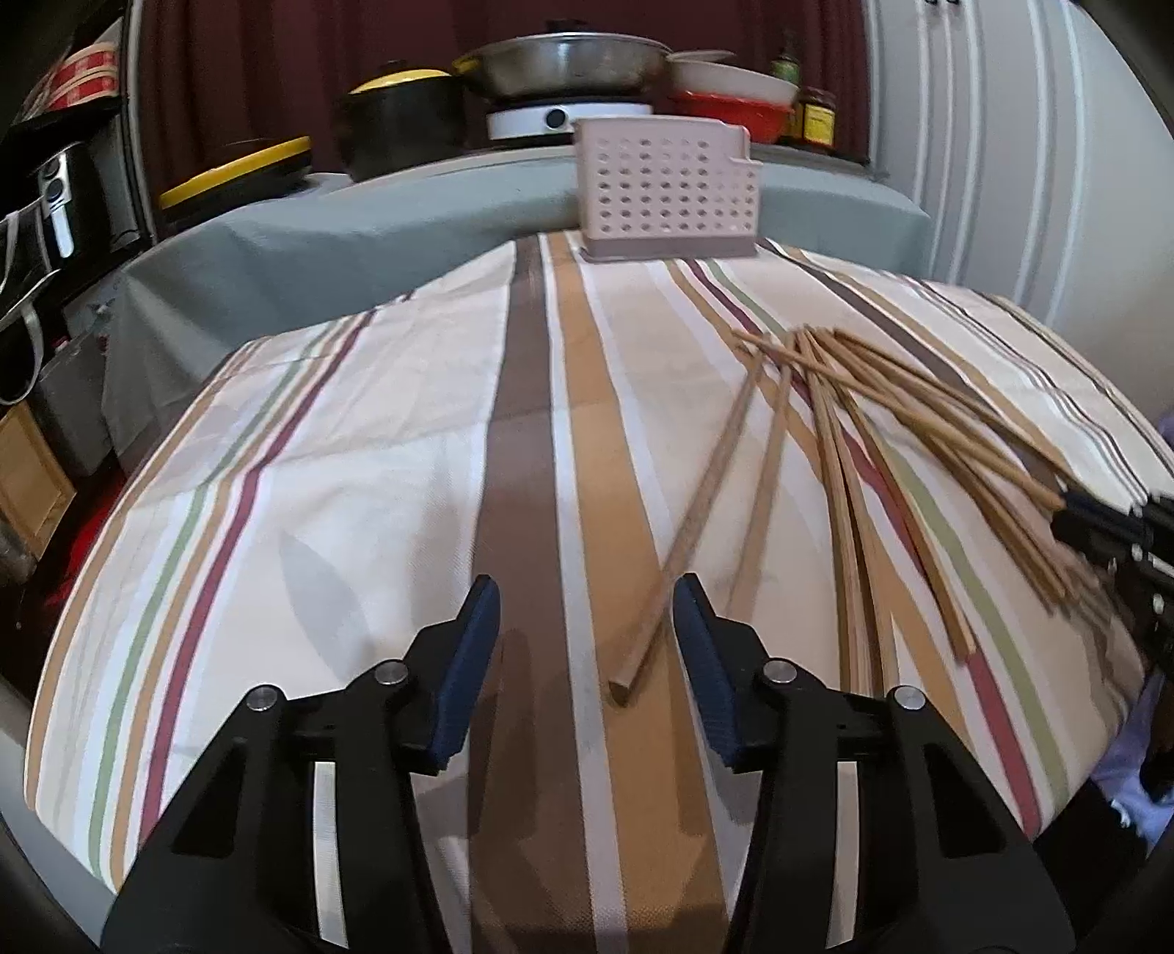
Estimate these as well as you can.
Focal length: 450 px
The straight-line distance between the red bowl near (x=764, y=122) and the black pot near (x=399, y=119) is 55 cm.
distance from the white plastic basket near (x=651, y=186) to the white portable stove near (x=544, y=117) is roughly 25 cm
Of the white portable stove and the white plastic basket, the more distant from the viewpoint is the white portable stove.
